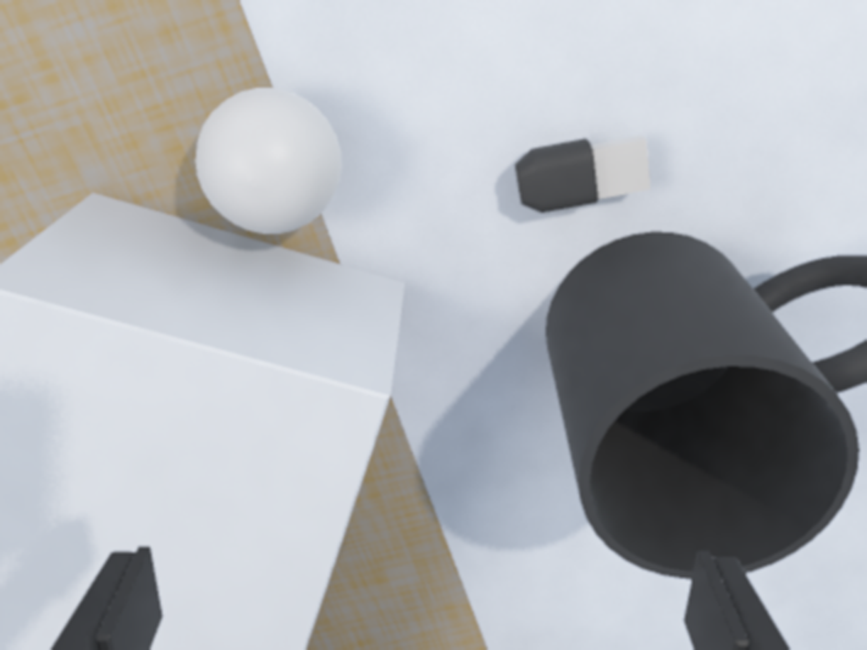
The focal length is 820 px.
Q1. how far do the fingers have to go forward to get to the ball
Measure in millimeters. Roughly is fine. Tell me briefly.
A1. Estimated 119 mm.

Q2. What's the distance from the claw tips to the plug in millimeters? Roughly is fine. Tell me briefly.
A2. 155 mm from the fingertips.

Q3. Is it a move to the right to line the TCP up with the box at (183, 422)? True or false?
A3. false

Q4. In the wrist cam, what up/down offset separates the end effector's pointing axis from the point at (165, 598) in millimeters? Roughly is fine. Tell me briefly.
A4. Target offset 88 mm down.

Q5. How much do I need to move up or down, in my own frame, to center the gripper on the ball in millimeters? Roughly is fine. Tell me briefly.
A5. 40 mm up in the wrist view.

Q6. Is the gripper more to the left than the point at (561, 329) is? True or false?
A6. true

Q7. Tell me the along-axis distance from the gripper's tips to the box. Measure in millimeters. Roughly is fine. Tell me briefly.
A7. Roughly 85 mm.

